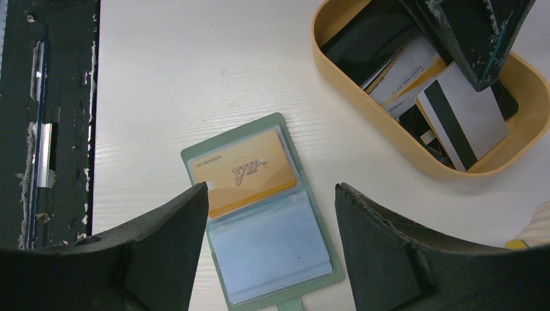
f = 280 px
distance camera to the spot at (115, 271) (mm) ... 62
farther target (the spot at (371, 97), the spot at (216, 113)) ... spot at (216, 113)
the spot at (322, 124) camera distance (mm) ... 262
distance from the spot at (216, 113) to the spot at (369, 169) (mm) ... 154
